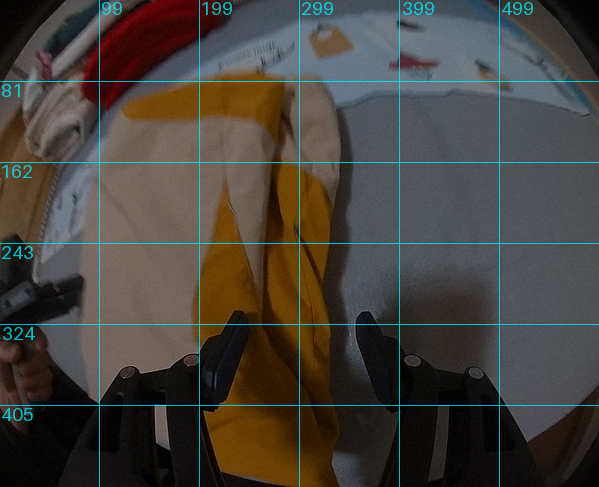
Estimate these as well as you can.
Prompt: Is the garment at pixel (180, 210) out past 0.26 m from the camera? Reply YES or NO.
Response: NO

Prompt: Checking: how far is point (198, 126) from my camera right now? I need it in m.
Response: It's about 0.159 m away.

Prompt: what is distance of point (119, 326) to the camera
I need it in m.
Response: 0.149 m or so.

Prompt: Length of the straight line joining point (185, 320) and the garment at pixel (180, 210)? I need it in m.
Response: Close to 0.078 m.

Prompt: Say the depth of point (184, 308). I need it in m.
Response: 0.141 m.

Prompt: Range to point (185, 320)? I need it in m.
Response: Maybe 0.141 m.

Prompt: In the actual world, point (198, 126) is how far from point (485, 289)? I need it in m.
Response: Around 0.270 m.

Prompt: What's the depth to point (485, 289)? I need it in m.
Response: 0.140 m, roughly.

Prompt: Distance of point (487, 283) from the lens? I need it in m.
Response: Approximately 0.140 m.

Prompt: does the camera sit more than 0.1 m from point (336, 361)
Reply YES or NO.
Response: YES

